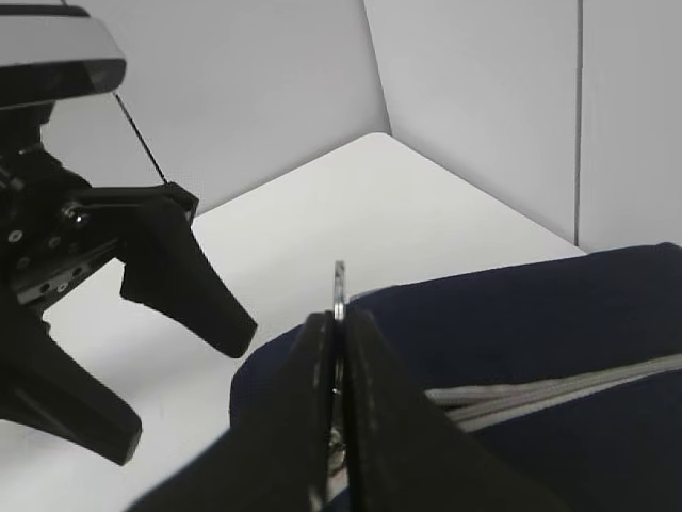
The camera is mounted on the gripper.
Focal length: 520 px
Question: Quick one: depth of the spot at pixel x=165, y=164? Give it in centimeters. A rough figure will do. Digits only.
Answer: 74

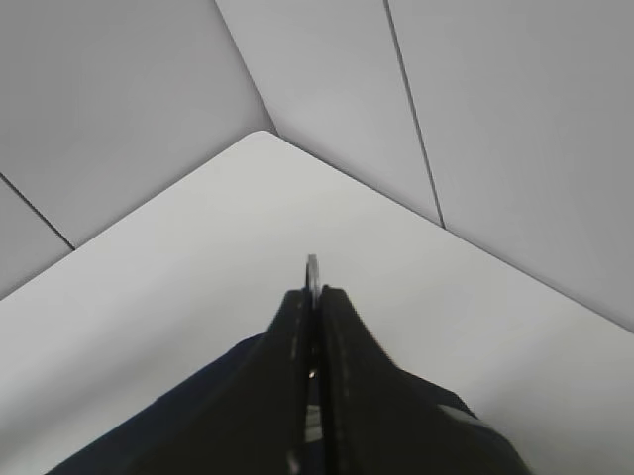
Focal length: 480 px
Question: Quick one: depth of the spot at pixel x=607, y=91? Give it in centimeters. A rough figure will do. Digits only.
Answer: 24

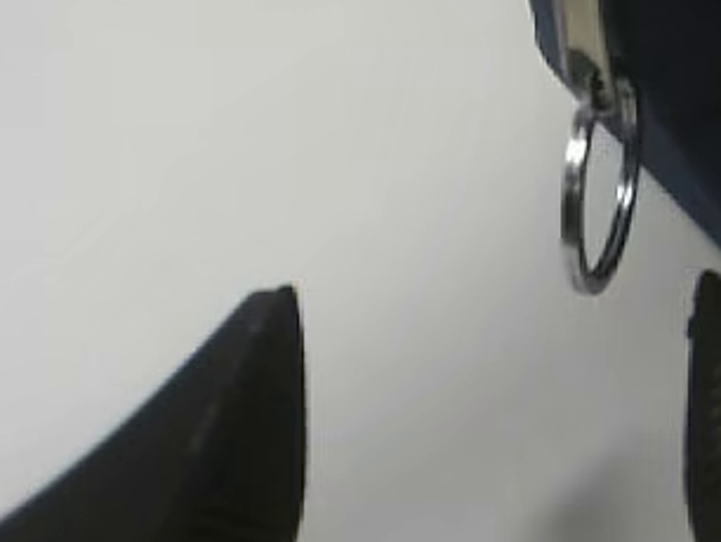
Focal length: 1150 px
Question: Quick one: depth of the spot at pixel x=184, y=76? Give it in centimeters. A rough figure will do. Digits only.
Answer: 28

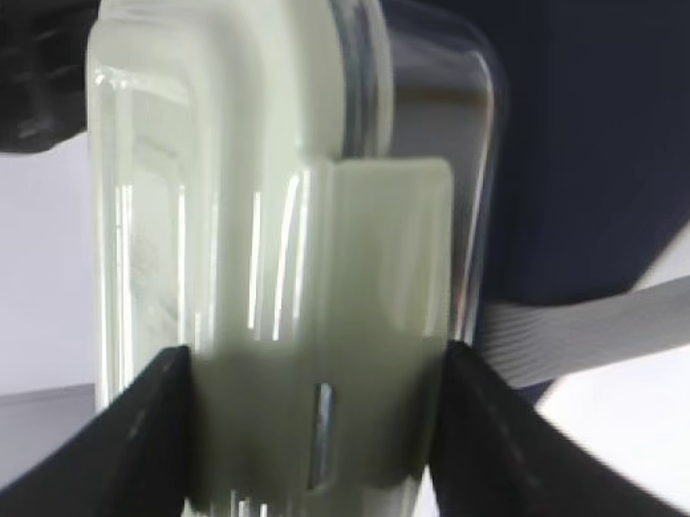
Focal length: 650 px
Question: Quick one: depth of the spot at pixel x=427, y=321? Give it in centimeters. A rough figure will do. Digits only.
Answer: 10

